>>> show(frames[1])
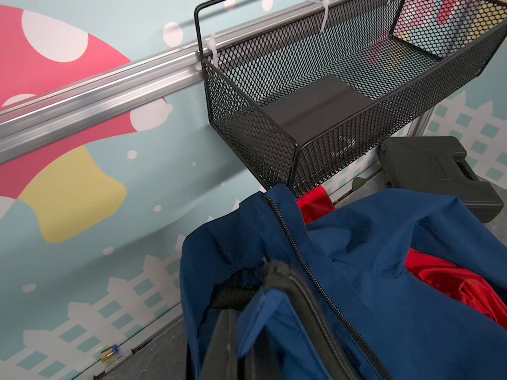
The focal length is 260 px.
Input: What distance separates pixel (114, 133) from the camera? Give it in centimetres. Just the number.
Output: 28.3
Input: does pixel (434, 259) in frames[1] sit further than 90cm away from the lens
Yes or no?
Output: no
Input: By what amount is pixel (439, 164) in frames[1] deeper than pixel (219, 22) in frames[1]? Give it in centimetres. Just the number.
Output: 34.9
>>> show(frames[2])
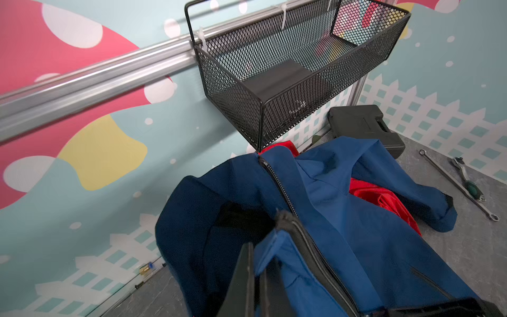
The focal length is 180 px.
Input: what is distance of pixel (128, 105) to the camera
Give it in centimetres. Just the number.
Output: 26.9
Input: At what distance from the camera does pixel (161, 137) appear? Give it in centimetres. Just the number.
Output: 32.9
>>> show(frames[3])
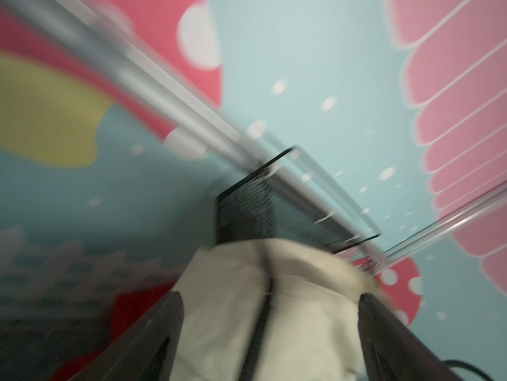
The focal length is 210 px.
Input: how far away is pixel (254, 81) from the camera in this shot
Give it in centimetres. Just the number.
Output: 22.8
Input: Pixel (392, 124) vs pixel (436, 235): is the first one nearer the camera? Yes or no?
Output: yes
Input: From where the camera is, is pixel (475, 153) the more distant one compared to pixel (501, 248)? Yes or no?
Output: no
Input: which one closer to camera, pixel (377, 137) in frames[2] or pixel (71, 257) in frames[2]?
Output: pixel (71, 257) in frames[2]
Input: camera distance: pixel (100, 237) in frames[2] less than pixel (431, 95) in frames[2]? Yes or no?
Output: yes
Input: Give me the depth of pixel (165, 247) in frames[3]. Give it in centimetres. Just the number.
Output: 38.4
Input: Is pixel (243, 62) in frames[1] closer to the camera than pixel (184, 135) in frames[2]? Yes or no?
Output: yes
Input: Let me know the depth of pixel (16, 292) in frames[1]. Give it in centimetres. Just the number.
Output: 30.4
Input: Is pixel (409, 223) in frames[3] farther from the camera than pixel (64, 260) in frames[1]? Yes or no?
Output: yes
